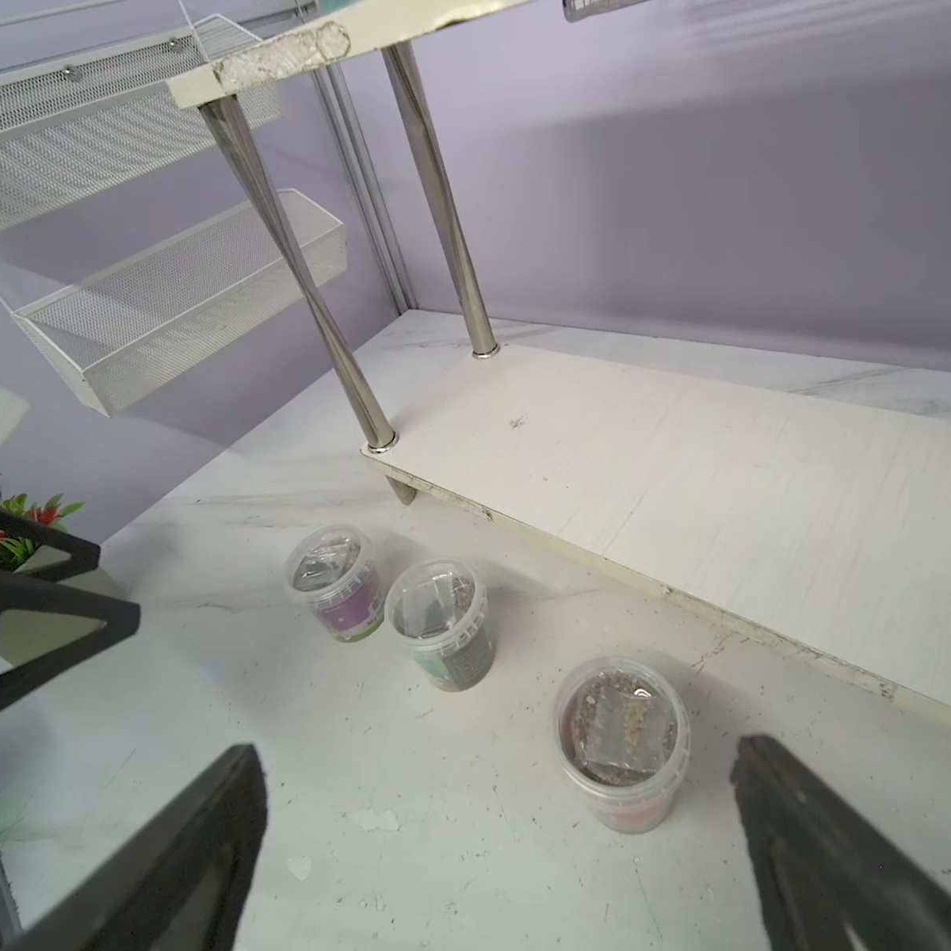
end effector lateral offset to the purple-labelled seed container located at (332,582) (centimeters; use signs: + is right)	-12.3
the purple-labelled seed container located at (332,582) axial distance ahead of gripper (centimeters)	25.3
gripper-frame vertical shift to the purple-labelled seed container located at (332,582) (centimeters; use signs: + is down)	16.1
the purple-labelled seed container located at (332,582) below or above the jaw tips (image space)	above
